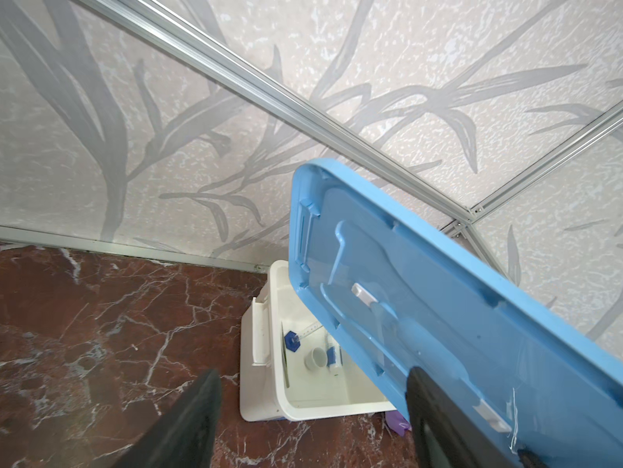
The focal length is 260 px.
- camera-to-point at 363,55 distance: 370 millimeters.
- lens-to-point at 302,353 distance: 611 millimeters.
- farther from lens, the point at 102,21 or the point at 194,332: The point at 194,332.
